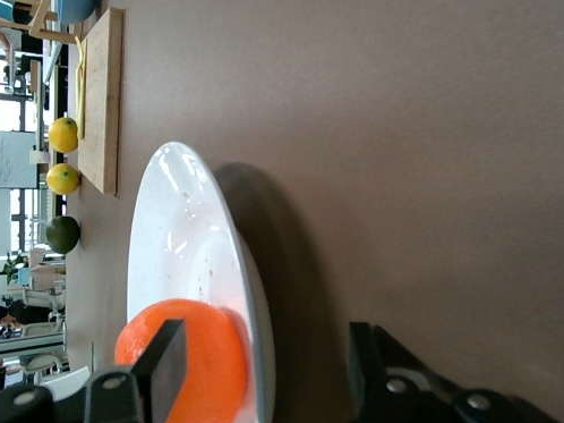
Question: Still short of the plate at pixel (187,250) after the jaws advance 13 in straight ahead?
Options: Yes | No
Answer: No

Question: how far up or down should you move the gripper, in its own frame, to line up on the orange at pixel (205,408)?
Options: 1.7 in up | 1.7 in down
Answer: 1.7 in down

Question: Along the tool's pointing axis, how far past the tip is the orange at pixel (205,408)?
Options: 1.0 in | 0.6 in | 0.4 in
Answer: 1.0 in

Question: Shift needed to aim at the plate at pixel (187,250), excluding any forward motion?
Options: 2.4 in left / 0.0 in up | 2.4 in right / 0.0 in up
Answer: 2.4 in left / 0.0 in up

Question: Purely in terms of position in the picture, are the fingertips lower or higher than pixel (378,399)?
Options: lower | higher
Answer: higher

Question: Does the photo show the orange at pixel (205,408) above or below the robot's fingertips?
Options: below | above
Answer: below

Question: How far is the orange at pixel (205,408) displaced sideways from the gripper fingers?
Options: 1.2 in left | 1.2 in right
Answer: 1.2 in left

